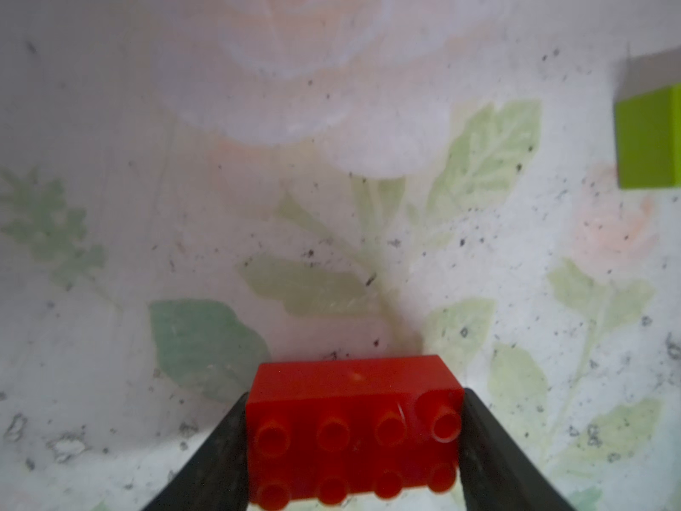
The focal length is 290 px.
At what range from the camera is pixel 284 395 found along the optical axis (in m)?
0.084

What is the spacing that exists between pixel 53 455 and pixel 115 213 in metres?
0.080

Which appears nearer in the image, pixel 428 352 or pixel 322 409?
pixel 322 409

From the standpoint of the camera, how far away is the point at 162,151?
0.092 meters

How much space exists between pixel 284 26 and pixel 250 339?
0.316 ft

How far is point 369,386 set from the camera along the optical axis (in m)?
0.086

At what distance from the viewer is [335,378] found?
9.1 centimetres

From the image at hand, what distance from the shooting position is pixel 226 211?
0.096m

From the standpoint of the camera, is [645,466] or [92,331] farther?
[645,466]

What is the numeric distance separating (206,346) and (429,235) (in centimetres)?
8.6

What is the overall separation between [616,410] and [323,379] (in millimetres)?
138

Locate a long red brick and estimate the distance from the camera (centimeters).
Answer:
(353,380), 8.9 centimeters

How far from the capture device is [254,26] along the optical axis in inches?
3.46

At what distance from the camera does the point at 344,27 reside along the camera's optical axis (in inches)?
3.53

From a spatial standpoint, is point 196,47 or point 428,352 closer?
point 196,47

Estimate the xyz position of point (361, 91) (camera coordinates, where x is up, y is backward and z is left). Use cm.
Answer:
(5.1, -9.3, -0.7)

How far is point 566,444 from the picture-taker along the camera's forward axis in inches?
4.89

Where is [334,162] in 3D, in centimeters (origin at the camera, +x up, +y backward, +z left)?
(2.9, -9.6, 0.2)
